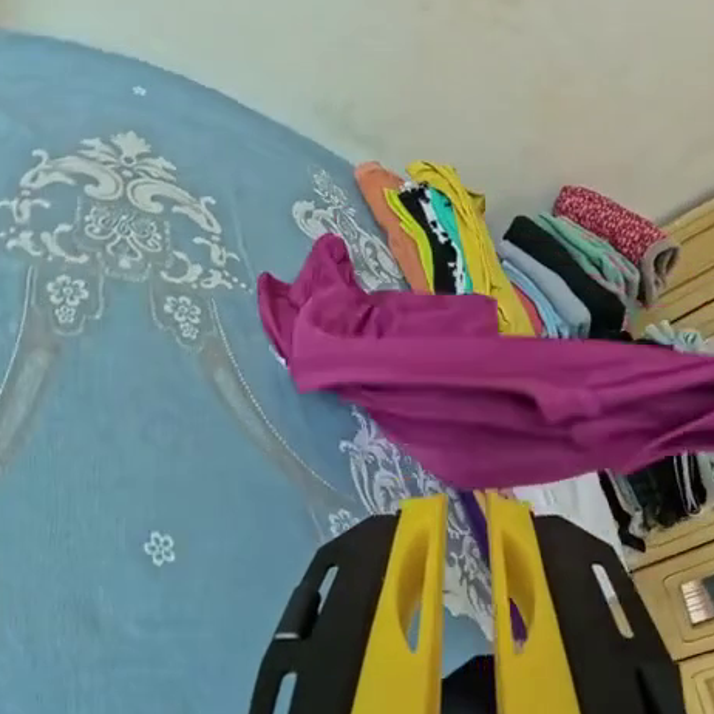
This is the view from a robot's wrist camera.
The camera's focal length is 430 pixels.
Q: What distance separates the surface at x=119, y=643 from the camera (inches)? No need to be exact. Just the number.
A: 10
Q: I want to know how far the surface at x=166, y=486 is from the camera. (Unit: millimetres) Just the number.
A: 364
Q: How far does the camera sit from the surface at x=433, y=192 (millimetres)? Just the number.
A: 948
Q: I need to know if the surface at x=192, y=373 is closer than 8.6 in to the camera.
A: No.
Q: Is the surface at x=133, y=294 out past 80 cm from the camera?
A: No.
